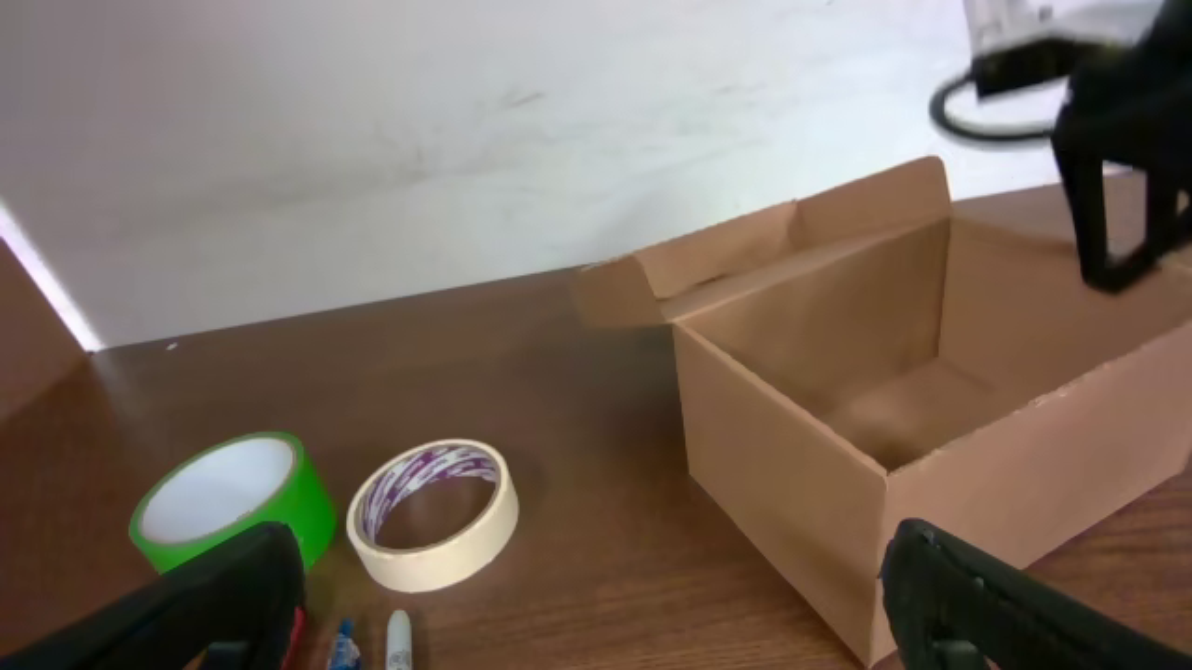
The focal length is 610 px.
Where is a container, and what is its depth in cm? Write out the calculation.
Position in the image: (894, 428)
Endpoints: (829, 190), (1055, 547)
Size in pixels = sqrt((1055 - 829)^2 + (547 - 190)^2) = 423 px
Real size ≈ 23.0 cm
Depth = focal length * real size / size in pixels = 610 * 23.0 / 423 = 33.2 cm
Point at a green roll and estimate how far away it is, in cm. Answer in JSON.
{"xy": [224, 503], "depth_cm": 35.4}
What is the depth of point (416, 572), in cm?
29.9
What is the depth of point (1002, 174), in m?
0.594
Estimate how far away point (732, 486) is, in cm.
29.3
